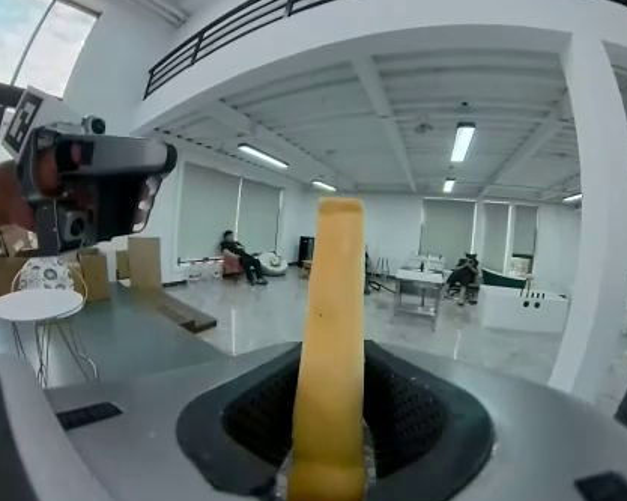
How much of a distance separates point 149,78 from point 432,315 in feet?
20.46

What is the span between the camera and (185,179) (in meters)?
4.22

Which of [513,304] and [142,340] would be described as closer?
[142,340]

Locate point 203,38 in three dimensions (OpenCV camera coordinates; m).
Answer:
(-1.522, -2.731, 2.147)

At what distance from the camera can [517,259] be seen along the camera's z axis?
480.4 cm

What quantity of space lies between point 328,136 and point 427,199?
3776mm

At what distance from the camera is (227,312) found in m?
3.37

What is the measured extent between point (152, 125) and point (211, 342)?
296.0cm

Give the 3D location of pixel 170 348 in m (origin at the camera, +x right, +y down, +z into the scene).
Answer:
(-1.220, 0.840, 1.733)

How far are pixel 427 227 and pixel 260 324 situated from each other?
491.9cm

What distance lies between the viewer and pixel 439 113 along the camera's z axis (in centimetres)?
212.4

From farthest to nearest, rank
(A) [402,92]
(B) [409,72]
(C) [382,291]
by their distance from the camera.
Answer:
(C) [382,291] → (A) [402,92] → (B) [409,72]

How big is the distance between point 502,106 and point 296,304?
4.14 meters

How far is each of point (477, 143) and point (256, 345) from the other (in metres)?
4.08

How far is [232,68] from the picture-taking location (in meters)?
1.61

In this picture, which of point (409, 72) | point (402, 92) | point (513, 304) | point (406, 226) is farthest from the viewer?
point (406, 226)

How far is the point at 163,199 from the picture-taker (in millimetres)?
3829

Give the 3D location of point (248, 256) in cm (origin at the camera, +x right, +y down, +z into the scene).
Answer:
(-150.4, 14.8, 523.9)

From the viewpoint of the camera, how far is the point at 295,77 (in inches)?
74.73

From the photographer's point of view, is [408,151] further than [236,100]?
Yes

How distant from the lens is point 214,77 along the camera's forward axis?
173.2 cm

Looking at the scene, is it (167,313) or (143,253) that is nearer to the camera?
(167,313)

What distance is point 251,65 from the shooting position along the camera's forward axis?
4.908ft
